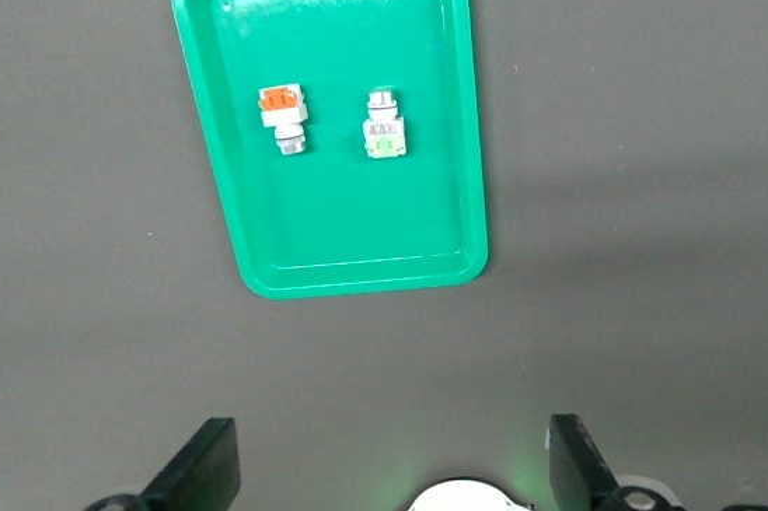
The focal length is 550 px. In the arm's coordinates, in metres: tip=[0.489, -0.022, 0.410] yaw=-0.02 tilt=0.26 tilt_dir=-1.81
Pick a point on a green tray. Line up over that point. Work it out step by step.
Green tray: at (344, 18)
Going straight down, the gripper lands at: (441, 173)
Error right in the image ≈ -0.089 m
Error up in the image ≈ 0.149 m
Image right, in the arm's axes = (cos(yaw), sin(yaw)) = (cos(-0.02), sin(-0.02)) = (1.000, -0.020)
Image up, in the arm's axes = (-sin(yaw), cos(yaw)) = (0.020, 1.000)
Move = error right · image right + error up · image up = -0.089 · (1.000, -0.020) + 0.149 · (0.020, 1.000) = (-0.086, 0.151) m
Goal = tip + move = (0.489, -0.022) + (-0.086, 0.151) = (0.403, 0.129) m
Distance to move = √((-0.086)² + 0.151²) = 0.174 m
Lined up before moving (within 0.02 m)? 0.174 ≥ 0.02, so no
